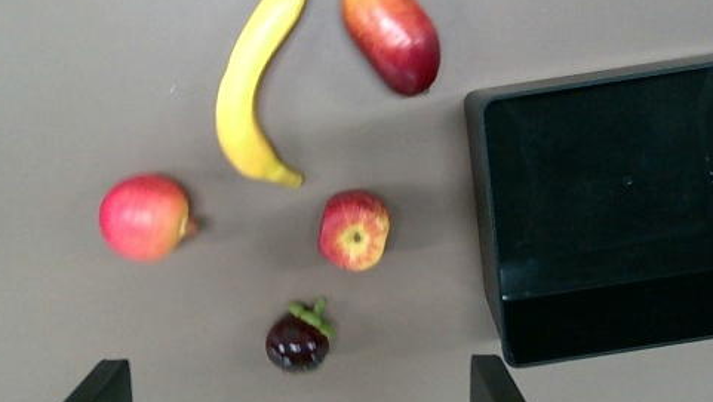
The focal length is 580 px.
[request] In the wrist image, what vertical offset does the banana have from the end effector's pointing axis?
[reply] Up: 0.09m
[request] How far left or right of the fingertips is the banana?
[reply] Left: 0.07m
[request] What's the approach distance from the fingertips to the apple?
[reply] About 0.34m
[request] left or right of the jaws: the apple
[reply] Right
